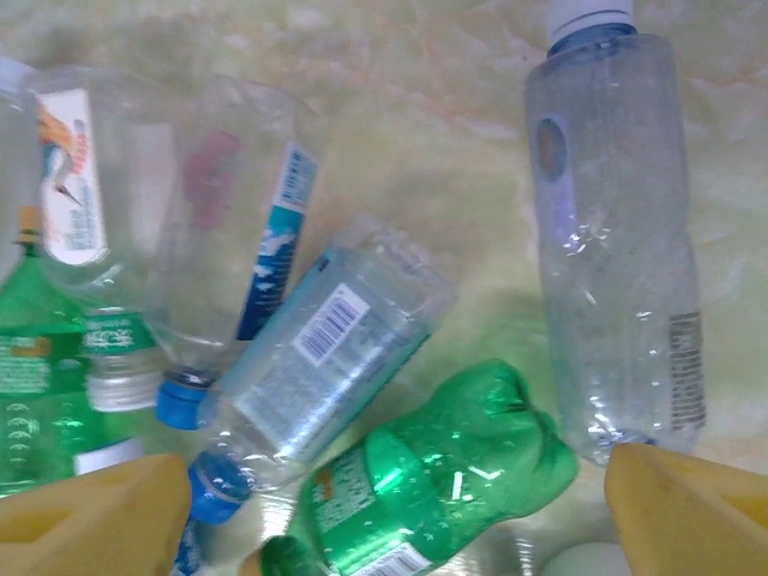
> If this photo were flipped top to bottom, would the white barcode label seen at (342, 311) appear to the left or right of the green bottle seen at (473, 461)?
Left
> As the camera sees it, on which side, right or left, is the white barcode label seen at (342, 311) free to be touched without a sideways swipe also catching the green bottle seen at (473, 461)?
Left
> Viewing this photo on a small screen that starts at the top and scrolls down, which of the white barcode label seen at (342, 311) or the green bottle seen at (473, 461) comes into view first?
The white barcode label
